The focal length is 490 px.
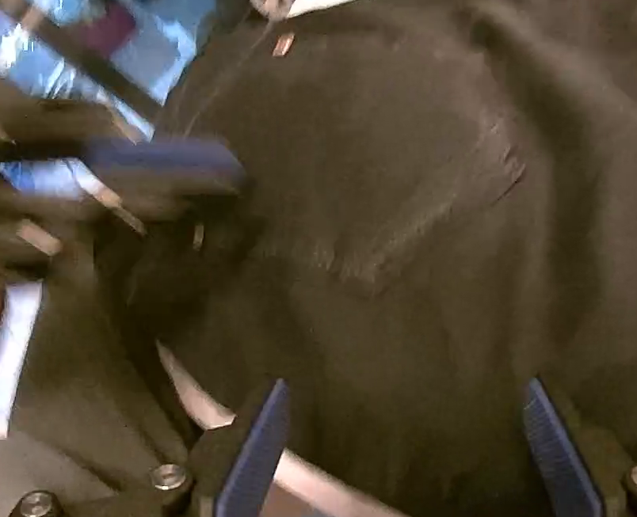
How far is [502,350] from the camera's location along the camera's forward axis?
5.66 inches

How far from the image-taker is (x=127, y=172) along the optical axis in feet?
0.600

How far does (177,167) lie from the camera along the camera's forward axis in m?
0.197

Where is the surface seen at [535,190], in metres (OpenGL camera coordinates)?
(0.073, 0.023, -0.155)

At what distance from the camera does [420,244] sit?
0.570 feet

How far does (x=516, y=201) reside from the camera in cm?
15.8

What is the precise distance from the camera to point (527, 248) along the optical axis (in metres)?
0.150

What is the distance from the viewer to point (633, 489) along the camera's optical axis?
6.0 centimetres

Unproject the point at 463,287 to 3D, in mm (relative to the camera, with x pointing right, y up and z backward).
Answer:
(48, -10, -160)

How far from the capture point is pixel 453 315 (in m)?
0.158

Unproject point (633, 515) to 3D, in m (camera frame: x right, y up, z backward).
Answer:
(0.047, -0.041, -0.057)

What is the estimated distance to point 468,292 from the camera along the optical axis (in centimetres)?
15.8
